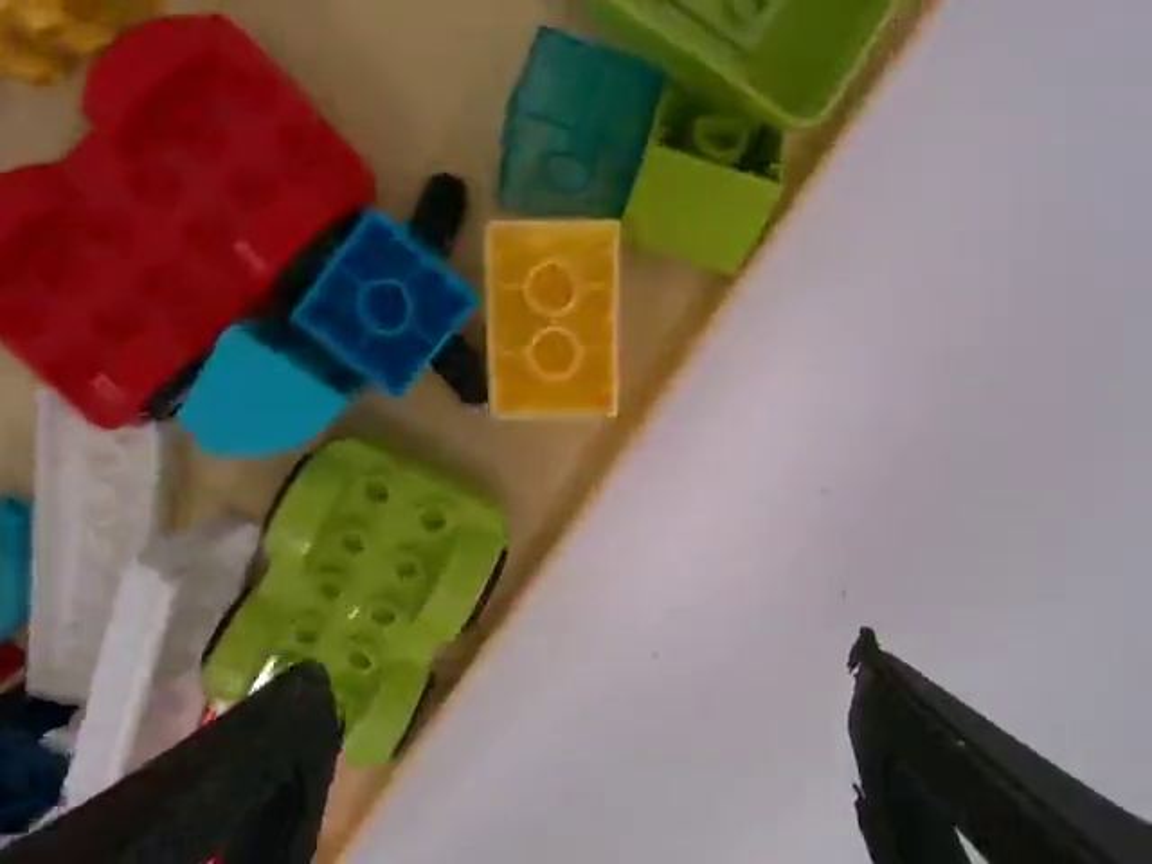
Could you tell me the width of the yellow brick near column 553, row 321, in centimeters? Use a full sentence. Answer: The width across the yellow brick near column 553, row 321 works out to 3.3 cm.
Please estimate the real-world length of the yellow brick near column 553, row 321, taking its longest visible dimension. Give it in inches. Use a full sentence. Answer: Lengthwise, the yellow brick near column 553, row 321 comes in at around 1.9 in.
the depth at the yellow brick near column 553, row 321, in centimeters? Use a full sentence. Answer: The range from the camera to the yellow brick near column 553, row 321 is 17.5 cm.
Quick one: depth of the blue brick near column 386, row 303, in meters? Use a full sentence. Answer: Measured from the camera, the blue brick near column 386, row 303 is 0.170 m away.
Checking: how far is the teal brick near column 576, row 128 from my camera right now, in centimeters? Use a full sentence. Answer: The teal brick near column 576, row 128 appears at a camera distance of 16.9 cm.
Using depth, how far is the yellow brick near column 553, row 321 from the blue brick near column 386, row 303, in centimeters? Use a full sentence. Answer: The actual distance between the yellow brick near column 553, row 321 and the blue brick near column 386, row 303 is close to 4.1 cm.
